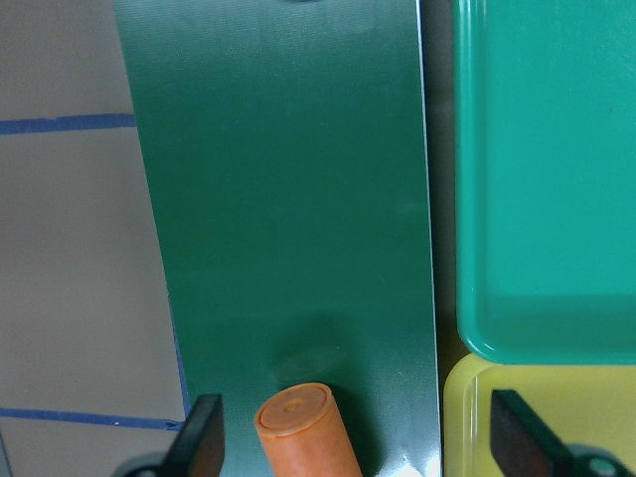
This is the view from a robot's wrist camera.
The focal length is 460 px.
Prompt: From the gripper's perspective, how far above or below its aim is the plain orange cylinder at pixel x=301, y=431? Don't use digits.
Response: Down by forty-six millimetres.

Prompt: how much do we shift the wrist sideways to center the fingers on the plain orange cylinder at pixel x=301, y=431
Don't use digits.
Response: Left by twenty-two millimetres.

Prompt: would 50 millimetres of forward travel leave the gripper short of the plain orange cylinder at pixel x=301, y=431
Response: Yes.

